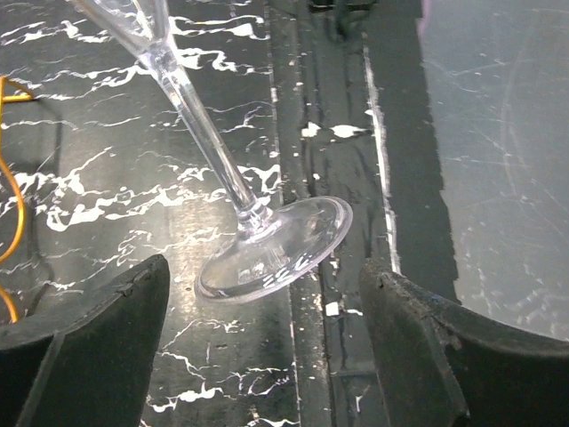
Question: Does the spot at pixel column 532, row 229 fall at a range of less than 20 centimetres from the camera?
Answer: No

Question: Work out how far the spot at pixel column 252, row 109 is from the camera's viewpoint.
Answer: It's 36.8 centimetres away.

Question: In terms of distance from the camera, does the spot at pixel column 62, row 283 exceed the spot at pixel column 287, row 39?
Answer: No

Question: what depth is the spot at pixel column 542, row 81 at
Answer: It's 38.3 centimetres away.

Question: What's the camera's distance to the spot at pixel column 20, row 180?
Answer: 34.7 centimetres, roughly.

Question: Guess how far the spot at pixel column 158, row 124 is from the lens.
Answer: About 36.2 centimetres.

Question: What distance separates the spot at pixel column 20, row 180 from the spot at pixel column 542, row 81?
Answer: Close to 51.0 centimetres.

